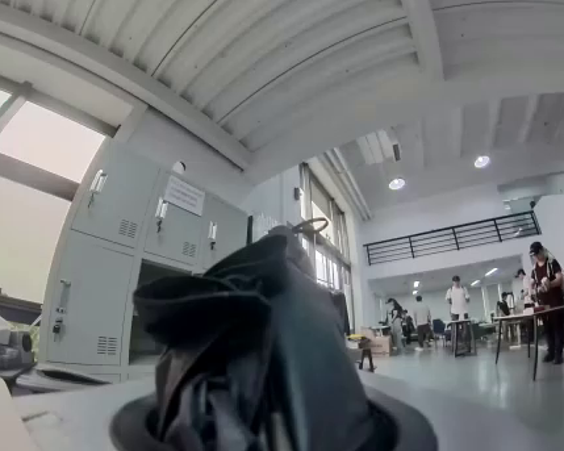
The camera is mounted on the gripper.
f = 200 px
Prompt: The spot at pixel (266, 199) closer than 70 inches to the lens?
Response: no

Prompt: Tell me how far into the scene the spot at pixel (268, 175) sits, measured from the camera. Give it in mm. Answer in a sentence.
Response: The distance from the camera to the spot at pixel (268, 175) is 2117 millimeters.

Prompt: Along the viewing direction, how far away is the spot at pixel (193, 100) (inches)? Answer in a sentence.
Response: The camera is separated from the spot at pixel (193, 100) by 63.1 inches.

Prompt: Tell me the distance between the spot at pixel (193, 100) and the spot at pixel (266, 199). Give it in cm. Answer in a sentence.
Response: The Euclidean distance from the spot at pixel (193, 100) to the spot at pixel (266, 199) measures 126.3 centimeters.

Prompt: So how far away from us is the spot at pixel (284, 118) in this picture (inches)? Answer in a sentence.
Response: The depth of the spot at pixel (284, 118) is 71.2 inches.

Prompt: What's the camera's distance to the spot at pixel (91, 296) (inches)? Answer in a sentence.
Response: The estimated depth of the spot at pixel (91, 296) from the camera is 18.8 inches.

